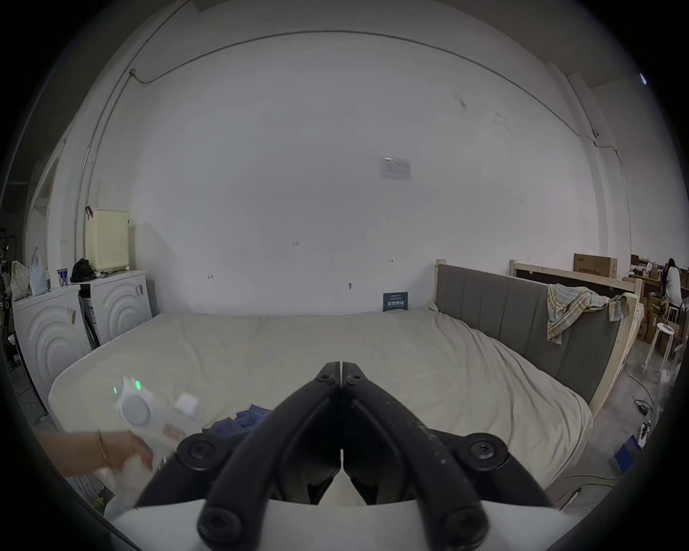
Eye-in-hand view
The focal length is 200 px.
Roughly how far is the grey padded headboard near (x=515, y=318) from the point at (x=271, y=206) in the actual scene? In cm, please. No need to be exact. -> 141 cm
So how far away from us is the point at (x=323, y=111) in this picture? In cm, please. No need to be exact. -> 114 cm
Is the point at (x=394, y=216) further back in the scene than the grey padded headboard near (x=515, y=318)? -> yep
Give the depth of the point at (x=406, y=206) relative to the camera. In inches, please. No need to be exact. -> 50 in
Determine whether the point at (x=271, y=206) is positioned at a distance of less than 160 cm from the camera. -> yep
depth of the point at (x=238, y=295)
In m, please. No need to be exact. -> 1.27 m
